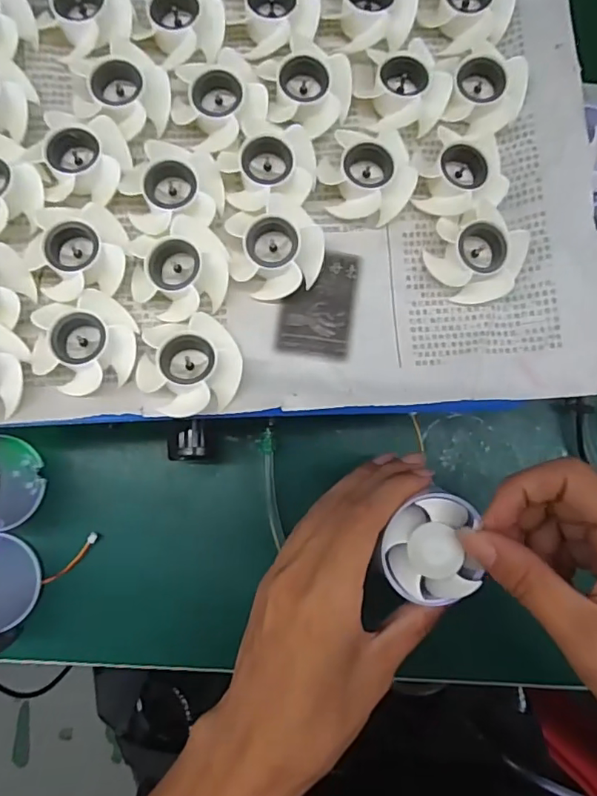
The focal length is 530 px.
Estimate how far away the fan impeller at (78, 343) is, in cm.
22.7
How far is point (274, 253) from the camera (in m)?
0.228
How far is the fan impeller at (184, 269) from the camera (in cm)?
23.2
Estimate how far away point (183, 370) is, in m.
0.216
